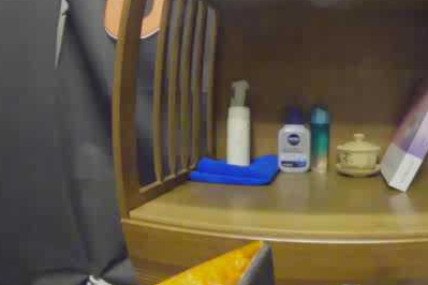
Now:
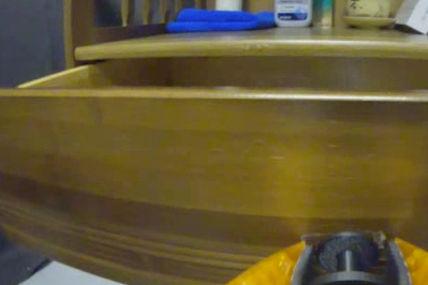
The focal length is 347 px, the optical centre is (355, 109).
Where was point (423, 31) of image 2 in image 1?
[403, 189]
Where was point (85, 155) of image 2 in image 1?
out of view
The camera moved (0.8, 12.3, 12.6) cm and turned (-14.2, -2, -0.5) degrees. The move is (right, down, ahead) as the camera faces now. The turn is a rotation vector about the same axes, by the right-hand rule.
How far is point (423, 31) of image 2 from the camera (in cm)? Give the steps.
Match in image 1: (403, 189)
Lens distortion: too large to triangulate
Depth ≈ 42.8 cm
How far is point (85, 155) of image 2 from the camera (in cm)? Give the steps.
Match in image 1: out of view, so can't triangulate
Depth ≈ 13.1 cm
